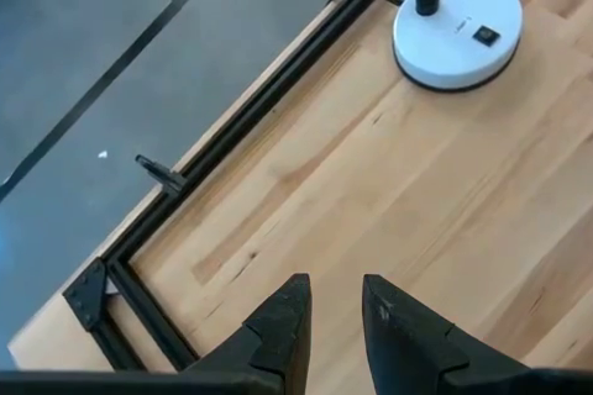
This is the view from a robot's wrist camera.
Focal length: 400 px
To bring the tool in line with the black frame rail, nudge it left.
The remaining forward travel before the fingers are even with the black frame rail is 30.2 centimeters.
